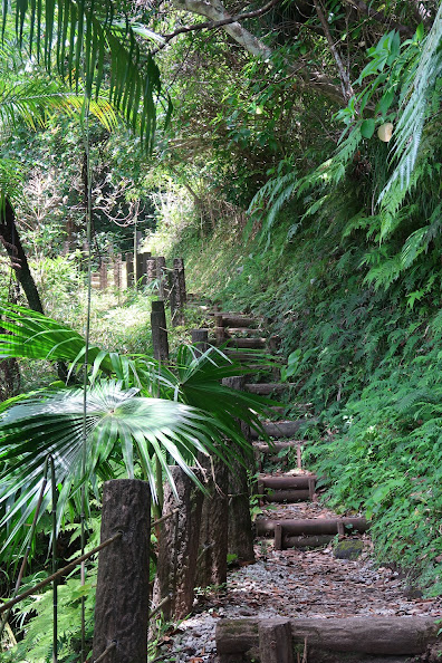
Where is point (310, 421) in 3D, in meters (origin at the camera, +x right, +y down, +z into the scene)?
(1.00, 1.00, 7.52)

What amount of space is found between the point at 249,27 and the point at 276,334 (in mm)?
4231

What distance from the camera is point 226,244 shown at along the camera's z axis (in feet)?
48.7

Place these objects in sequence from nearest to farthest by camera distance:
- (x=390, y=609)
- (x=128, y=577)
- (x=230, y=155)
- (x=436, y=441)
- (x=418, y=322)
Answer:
(x=128, y=577) → (x=390, y=609) → (x=436, y=441) → (x=418, y=322) → (x=230, y=155)

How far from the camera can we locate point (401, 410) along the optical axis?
5.63 metres

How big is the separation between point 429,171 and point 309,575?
338 centimetres

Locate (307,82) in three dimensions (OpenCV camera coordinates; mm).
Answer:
(966, -2786, 7559)

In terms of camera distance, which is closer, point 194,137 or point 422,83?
point 422,83

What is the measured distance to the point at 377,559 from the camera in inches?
192

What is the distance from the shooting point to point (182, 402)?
10.8 ft

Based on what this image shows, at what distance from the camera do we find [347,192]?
26.1ft

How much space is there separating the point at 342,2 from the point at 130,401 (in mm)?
5917

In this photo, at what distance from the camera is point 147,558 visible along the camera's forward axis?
7.93ft

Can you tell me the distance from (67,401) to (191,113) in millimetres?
8664

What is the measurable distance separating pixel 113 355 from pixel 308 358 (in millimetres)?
5758

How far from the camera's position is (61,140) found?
12.3 m

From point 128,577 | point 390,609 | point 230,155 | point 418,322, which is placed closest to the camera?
point 128,577

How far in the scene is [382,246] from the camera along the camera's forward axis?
7.27 m

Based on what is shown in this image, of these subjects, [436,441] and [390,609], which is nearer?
[390,609]

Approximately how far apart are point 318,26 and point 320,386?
4.01 meters

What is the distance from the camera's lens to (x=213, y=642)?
3.35 metres

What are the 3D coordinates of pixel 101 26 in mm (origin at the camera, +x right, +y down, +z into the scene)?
(-347, -883, 1959)

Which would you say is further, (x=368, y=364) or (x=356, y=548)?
(x=368, y=364)
